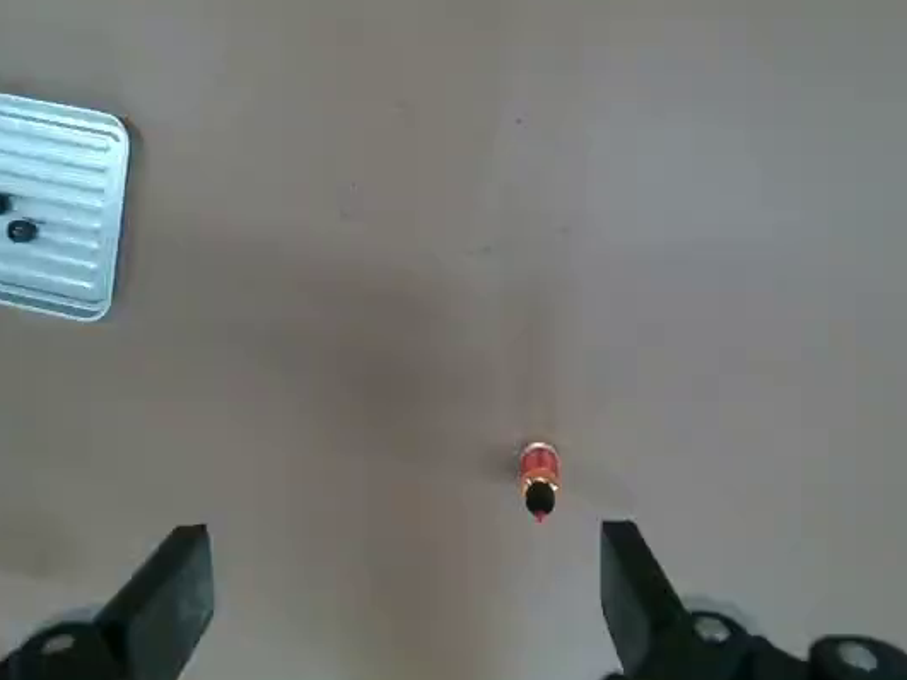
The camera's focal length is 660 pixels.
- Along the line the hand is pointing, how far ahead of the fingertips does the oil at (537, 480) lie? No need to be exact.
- To be level with the oil at (537, 480), the gripper must still advance 37 cm.
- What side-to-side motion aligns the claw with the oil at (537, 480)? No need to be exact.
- Lining my fingers up with the oil at (537, 480) takes a sideways move of 8 cm to the right.
